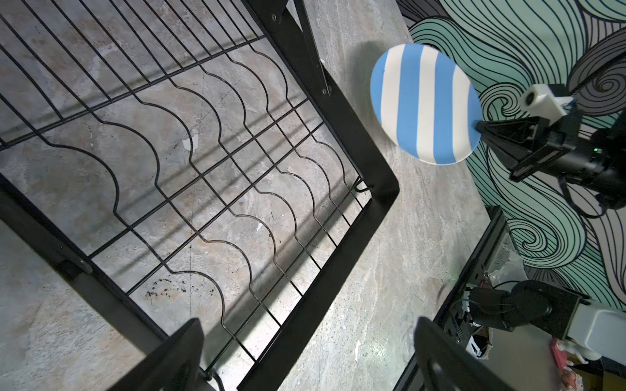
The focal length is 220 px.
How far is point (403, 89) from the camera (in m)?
0.368
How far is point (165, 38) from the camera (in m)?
0.226
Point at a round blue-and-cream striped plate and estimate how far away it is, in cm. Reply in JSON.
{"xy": [424, 96], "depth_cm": 37.7}
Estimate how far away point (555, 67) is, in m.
0.434
